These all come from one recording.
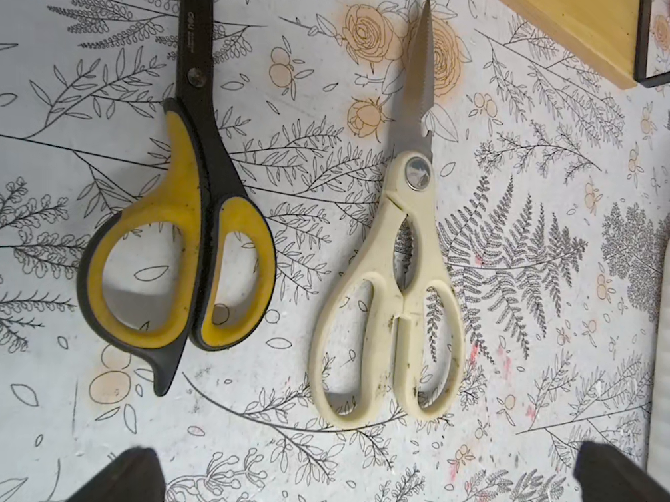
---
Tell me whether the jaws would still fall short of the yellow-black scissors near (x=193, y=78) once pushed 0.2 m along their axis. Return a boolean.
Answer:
false
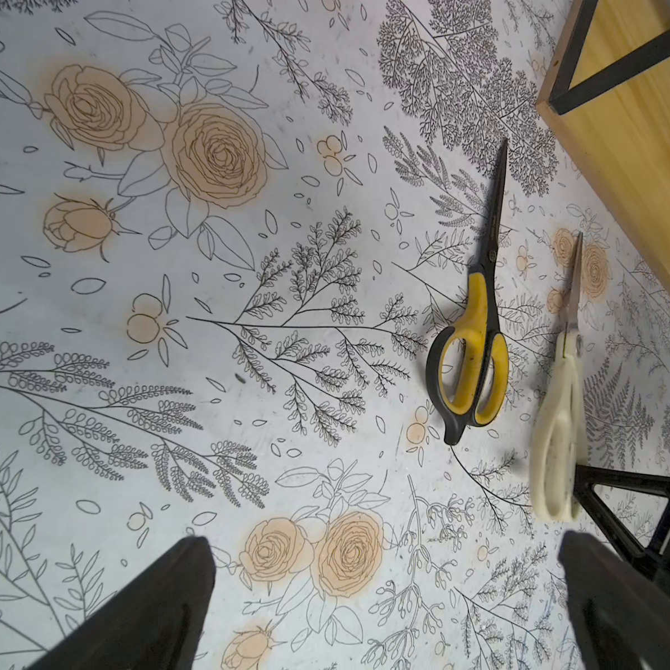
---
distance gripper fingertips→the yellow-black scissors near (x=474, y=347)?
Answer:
Around 0.140 m to the yellow-black scissors near (x=474, y=347).
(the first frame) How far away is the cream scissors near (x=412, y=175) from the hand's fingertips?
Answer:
About 0.140 m from the cream scissors near (x=412, y=175).
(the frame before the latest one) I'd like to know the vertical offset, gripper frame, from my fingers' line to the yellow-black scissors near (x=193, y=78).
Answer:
Approximately 0.053 m up.
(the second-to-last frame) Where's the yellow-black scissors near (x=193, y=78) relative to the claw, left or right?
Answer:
left
